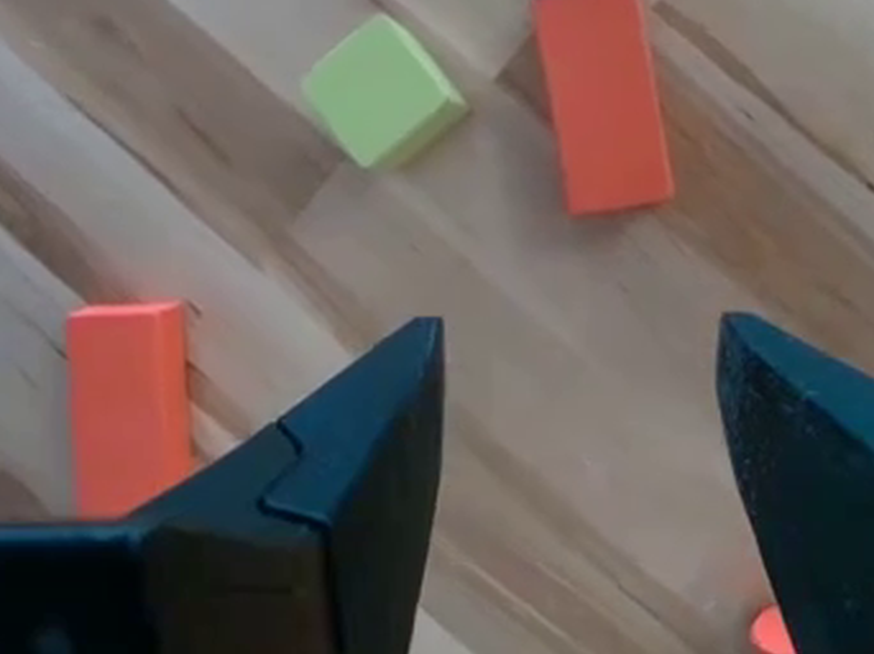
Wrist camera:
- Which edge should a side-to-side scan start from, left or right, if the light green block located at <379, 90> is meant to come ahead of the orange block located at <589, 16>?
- left
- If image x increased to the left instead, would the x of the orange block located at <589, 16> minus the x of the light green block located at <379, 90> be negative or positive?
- negative
